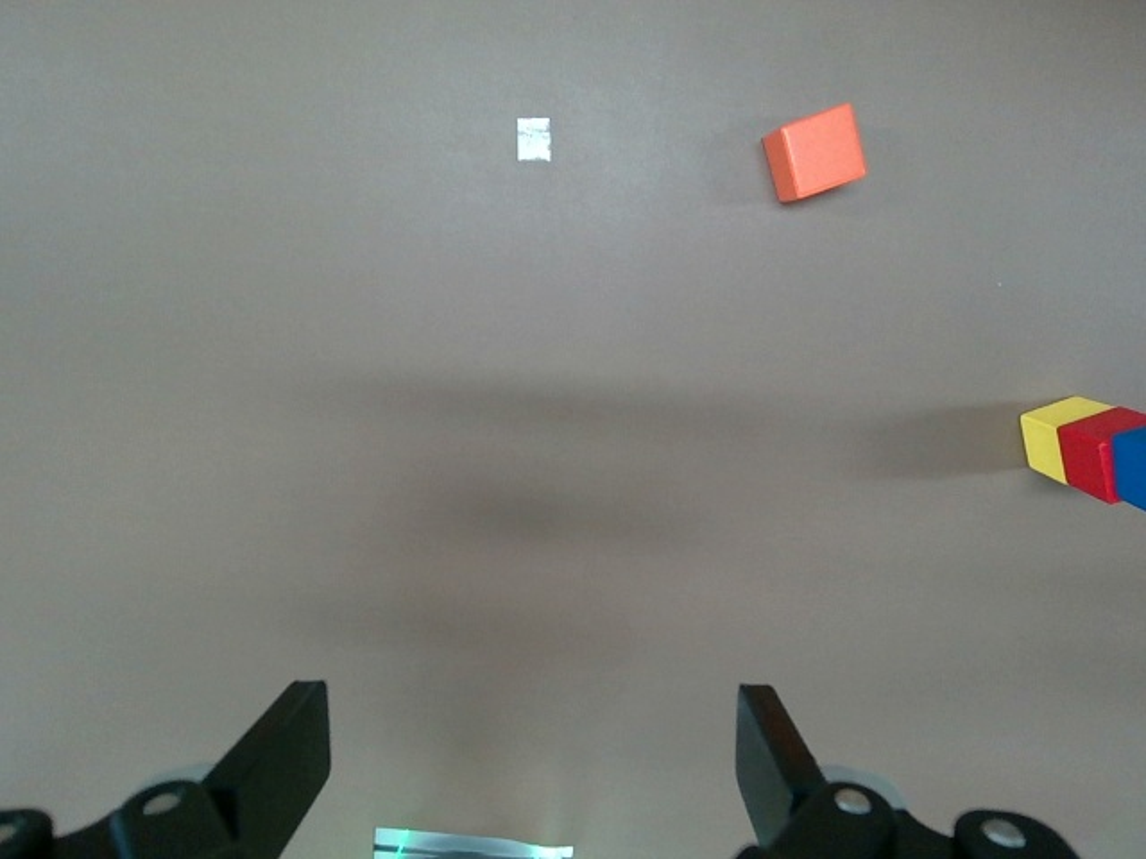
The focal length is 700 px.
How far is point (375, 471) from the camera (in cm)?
58.1
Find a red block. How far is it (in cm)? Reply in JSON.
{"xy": [1084, 439], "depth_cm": 49.9}
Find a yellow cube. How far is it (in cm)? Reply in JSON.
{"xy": [1041, 425], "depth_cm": 54.2}
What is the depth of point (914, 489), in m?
0.584
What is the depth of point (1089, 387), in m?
0.559
